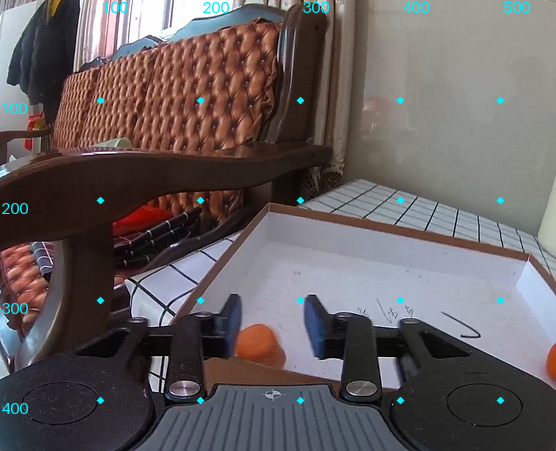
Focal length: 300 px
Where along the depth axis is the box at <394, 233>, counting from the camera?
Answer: As far as I can tell, the box at <394, 233> is 30 centimetres from the camera.
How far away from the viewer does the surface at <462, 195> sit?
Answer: The distance from the camera to the surface at <462, 195> comes out to 57 centimetres.
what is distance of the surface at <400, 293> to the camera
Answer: The surface at <400, 293> lies at roughly 27 centimetres from the camera.
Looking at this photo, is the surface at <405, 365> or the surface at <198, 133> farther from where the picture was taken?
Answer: For the surface at <405, 365> versus the surface at <198, 133>, the deeper object is the surface at <198, 133>.
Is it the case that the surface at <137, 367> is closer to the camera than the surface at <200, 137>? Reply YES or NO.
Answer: YES
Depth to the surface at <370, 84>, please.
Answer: The depth at the surface at <370, 84> is 63 centimetres.
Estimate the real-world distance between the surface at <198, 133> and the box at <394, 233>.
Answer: The actual distance between the surface at <198, 133> and the box at <394, 233> is close to 51 centimetres.
